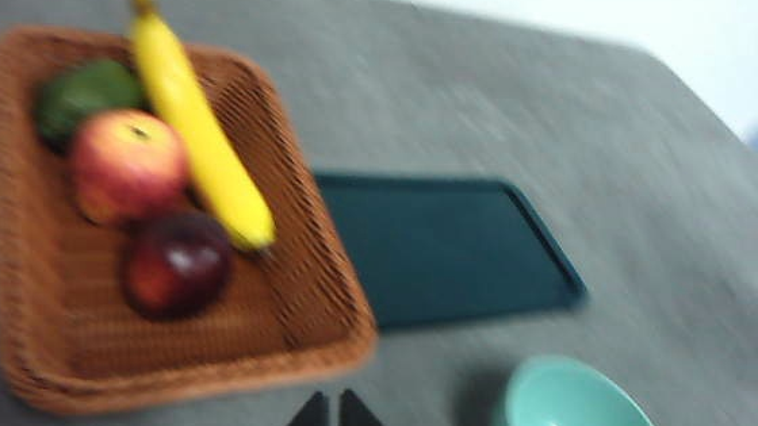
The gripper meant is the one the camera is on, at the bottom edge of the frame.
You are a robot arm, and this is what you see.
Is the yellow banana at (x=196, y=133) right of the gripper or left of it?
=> left
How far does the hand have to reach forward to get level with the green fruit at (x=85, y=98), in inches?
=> roughly 11.9 inches
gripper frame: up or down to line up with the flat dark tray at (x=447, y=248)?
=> down
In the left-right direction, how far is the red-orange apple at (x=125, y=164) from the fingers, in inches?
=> left by 4.9 inches
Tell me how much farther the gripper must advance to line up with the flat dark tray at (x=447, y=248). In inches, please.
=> roughly 15.7 inches
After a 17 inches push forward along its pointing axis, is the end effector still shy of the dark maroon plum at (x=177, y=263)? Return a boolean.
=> false
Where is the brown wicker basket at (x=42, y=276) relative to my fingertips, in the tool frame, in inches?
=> left by 6.3 inches, down by 2.1 inches, forward by 8.1 inches
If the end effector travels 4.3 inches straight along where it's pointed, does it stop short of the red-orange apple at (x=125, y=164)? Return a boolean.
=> true
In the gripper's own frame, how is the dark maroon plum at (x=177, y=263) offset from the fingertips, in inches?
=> left by 3.4 inches, down by 1.9 inches, forward by 8.3 inches
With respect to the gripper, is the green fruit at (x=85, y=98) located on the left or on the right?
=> left
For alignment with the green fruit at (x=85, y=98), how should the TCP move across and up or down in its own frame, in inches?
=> left by 6.3 inches, up by 1.2 inches
